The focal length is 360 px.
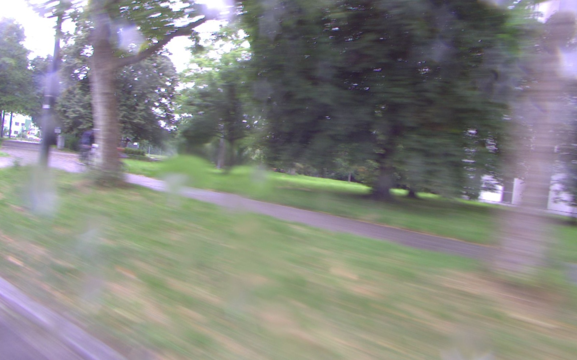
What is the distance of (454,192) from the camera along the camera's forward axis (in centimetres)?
1133

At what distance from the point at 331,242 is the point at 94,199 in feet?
18.1

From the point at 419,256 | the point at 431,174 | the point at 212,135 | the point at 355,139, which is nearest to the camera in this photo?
the point at 419,256

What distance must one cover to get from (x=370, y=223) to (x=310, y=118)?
4.60 m

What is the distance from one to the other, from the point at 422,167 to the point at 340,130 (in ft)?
9.64

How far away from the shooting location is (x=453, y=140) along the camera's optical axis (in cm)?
1148

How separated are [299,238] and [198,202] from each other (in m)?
3.68

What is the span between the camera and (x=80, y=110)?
101 ft

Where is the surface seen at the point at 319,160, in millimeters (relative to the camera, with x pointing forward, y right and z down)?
(12808, 1100, -678)

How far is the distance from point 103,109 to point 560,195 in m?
9.85

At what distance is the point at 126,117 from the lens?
112 ft

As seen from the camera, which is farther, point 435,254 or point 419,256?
point 435,254

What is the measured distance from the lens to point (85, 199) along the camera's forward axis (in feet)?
26.6

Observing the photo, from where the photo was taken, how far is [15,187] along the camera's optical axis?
858 centimetres

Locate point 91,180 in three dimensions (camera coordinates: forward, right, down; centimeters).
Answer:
(937, -504, 1)

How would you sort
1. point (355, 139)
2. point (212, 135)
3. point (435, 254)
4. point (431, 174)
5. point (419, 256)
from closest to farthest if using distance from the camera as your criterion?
point (419, 256) < point (435, 254) < point (431, 174) < point (355, 139) < point (212, 135)

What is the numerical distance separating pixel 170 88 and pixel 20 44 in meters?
13.7

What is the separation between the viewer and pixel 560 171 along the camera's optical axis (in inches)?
155

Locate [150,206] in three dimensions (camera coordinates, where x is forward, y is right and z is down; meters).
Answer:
(7.99, -3.02, 0.56)

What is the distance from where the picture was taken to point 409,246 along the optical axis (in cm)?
666

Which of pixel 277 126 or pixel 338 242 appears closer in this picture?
pixel 338 242

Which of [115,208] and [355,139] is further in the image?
[355,139]

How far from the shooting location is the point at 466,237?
324 inches
